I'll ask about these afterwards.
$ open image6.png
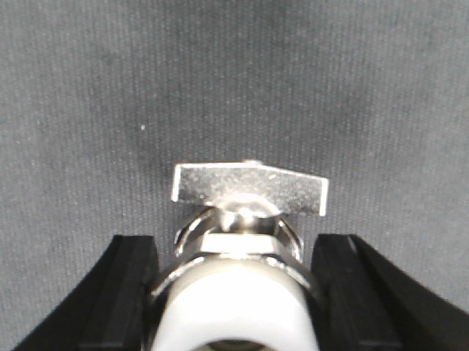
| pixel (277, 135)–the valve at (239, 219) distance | 6.6 cm |
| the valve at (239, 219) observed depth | 11.4 cm |
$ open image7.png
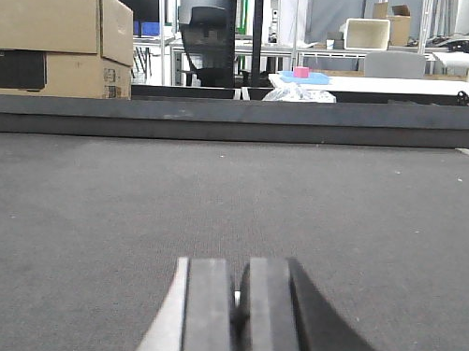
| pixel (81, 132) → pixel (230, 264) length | 59.7 cm |
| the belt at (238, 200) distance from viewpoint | 63.7 cm |
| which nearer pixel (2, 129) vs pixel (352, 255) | pixel (352, 255) |
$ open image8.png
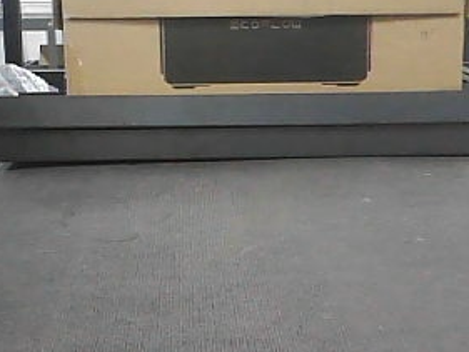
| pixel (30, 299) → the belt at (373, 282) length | 24.3 cm |
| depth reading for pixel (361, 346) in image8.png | 49.8 cm |
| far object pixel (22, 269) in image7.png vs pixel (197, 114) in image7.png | pixel (197, 114) in image7.png |
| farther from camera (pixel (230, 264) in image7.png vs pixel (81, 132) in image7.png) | pixel (81, 132) in image7.png |
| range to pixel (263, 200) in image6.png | 11.8 cm |
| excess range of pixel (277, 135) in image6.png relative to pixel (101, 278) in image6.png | 8.2 cm |
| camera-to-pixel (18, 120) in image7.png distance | 94.5 cm |
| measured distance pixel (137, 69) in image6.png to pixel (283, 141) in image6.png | 7.4 cm |
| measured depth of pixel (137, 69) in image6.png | 16.0 cm |
